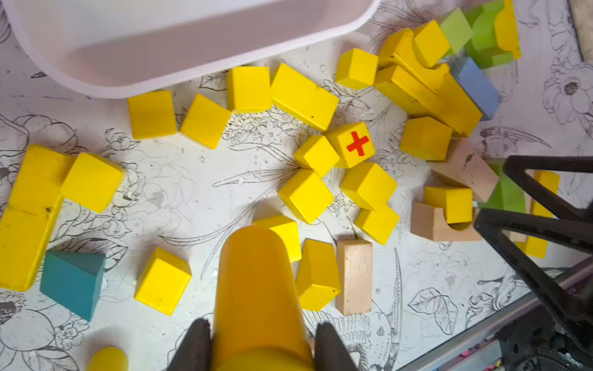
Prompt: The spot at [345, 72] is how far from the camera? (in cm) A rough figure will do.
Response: Depth: 28 centimeters.

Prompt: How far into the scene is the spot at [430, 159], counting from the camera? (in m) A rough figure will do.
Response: Maybe 0.32 meters.

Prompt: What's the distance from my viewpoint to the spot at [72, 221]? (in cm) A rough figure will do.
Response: 23 centimeters or so.

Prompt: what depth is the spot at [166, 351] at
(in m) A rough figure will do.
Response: Somewhere near 0.26 meters.

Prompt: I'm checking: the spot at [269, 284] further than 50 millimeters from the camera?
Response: yes

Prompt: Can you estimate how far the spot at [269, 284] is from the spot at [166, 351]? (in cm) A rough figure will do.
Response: They're about 21 centimeters apart.

